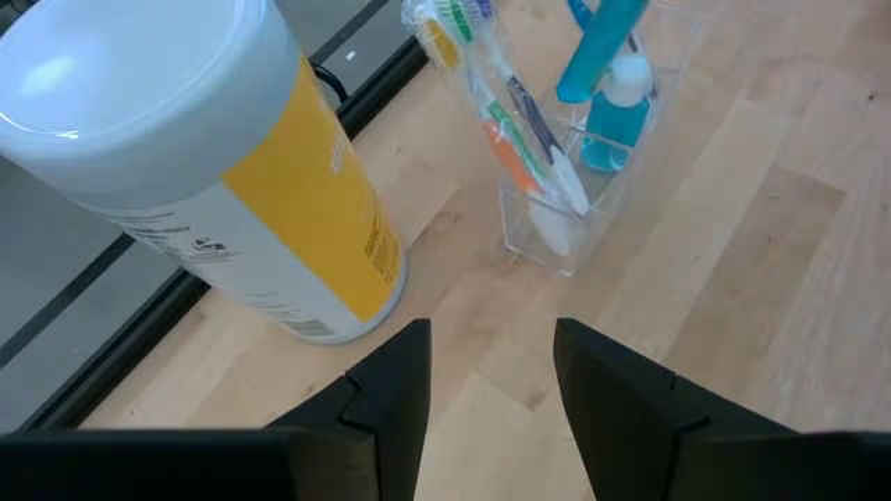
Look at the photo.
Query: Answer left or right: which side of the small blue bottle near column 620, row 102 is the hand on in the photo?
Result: Left.
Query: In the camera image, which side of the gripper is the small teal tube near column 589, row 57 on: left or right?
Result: Right.
